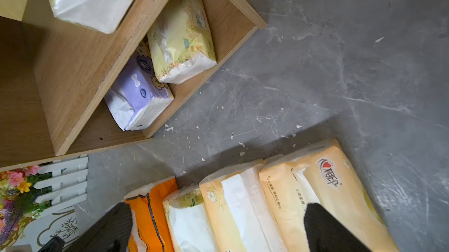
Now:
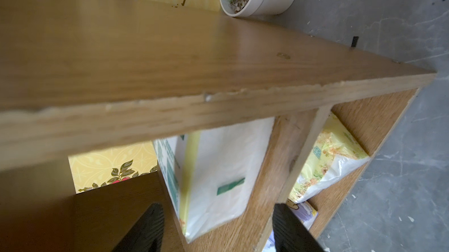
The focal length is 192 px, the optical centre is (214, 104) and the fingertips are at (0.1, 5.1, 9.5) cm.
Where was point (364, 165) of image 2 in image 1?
[212, 69]
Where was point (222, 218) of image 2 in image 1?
[92, 20]
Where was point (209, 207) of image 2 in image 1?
out of view
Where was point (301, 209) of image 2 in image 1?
[162, 90]
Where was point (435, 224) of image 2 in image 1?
[231, 110]
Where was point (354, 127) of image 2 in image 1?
[216, 33]
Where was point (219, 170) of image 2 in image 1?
out of view
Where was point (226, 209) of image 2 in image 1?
[97, 12]
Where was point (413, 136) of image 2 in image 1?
[243, 59]
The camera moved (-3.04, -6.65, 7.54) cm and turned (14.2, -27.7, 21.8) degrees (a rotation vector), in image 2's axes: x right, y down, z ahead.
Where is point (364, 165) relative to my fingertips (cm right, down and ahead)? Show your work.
Same point in image 1: (212, 69)
Lens distortion: small, but non-square pixels can throw off triangulation
Depth by eye: about 21.4 cm
Right of the camera: about 16.7 cm
Down from the camera: about 6.4 cm
From the fingertips = (right, down, depth) - fingertips = (16.7, 6.4, 21.4) - (0.1, 5.1, 9.5) = (16.6, 1.3, 11.9) cm
Between the fingers? no
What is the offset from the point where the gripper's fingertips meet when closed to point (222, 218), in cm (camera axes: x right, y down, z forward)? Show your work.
Same point in image 1: (92, 20)
Lens distortion: small, but non-square pixels can throw off triangulation
Depth by eye: about 12.9 cm
Right of the camera: about 0.5 cm
Down from the camera: about 7.2 cm
From the fingertips = (right, down, depth) - fingertips = (0.5, 7.2, 12.9) - (0.1, 5.1, 9.5) = (0.4, 2.1, 3.4) cm
Between the fingers? no
